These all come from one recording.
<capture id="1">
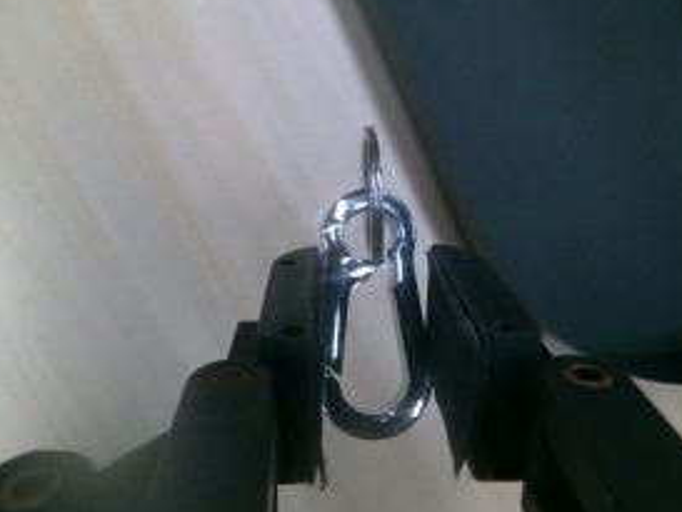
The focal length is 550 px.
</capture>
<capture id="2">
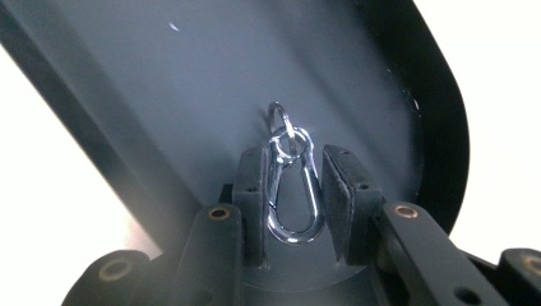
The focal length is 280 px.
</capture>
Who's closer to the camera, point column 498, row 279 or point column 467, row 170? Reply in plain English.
That would be point column 498, row 279.
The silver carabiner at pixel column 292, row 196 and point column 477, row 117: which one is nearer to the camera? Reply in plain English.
The silver carabiner at pixel column 292, row 196 is nearer the lens.
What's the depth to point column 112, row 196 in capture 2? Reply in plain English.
I'd estimate 13.2 cm.
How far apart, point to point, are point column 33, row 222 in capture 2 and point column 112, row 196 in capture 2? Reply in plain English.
Approximately 3.5 cm.
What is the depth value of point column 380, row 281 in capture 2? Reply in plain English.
The camera is 6.9 cm from point column 380, row 281 in capture 2.
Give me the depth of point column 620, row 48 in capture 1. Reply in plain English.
Somewhere near 18.5 cm.
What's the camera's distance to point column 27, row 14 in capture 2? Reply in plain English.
It's about 12.5 cm away.
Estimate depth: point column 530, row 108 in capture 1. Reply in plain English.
Depth: 18.5 cm.
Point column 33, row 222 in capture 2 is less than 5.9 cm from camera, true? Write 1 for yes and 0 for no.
0
